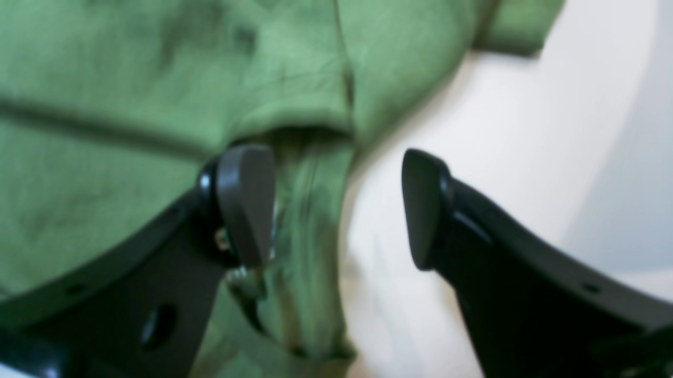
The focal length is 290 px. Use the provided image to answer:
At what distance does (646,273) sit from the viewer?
0.19 m

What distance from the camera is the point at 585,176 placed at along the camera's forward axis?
0.622 feet

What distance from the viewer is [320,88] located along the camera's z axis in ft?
0.52

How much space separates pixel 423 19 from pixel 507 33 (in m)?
0.05

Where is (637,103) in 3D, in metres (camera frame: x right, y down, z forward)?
(0.201, -0.058, 0.189)

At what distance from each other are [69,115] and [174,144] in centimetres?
6.2

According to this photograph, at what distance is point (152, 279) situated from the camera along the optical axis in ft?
0.21

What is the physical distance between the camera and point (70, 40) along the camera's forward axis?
0.17m

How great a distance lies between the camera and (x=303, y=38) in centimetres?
16.4

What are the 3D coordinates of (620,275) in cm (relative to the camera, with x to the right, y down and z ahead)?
(19.3, 5.9, 19.3)

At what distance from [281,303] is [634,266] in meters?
0.24

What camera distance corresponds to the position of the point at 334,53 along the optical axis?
16.2 cm

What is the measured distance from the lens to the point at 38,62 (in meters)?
0.17

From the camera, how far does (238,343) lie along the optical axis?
181 millimetres

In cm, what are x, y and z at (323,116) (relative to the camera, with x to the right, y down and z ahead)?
(-0.8, -4.0, 15.6)

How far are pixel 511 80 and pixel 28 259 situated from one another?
32.3cm

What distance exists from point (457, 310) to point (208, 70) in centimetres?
22.0

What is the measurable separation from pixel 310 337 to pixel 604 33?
0.27m
